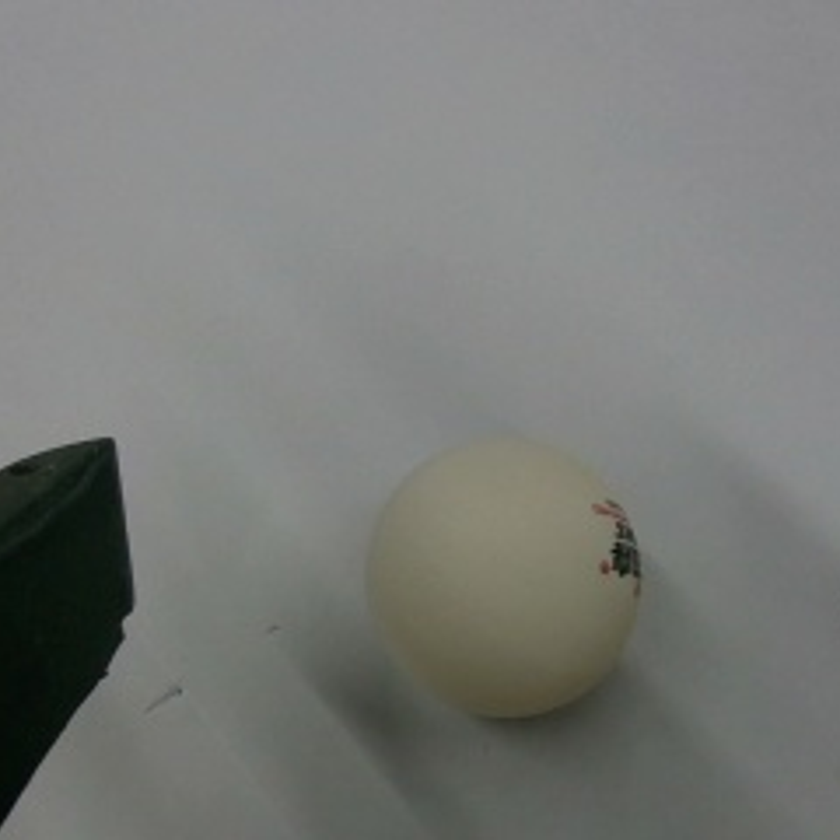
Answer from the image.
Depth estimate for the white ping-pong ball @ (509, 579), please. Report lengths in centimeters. 9.6cm
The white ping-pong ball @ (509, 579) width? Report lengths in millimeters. 36mm
